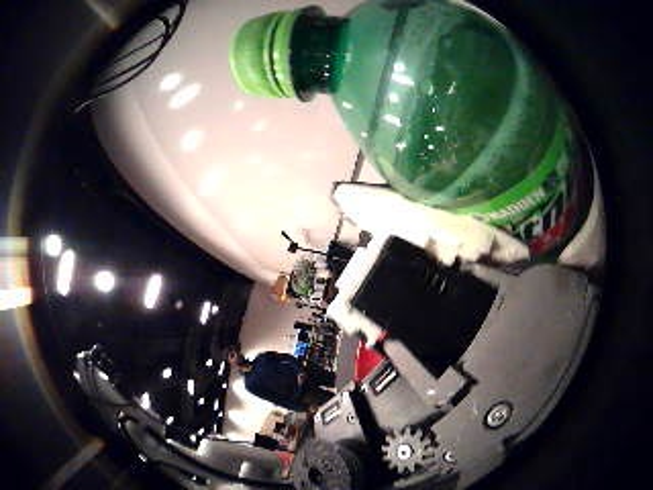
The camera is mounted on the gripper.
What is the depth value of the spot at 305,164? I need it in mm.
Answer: approx. 686 mm
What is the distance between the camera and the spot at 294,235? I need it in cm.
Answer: approx. 139.2 cm
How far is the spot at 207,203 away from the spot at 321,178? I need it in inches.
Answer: approx. 47.4 in
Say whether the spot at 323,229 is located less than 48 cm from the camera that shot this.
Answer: no
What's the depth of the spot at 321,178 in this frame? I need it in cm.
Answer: approx. 74.4 cm
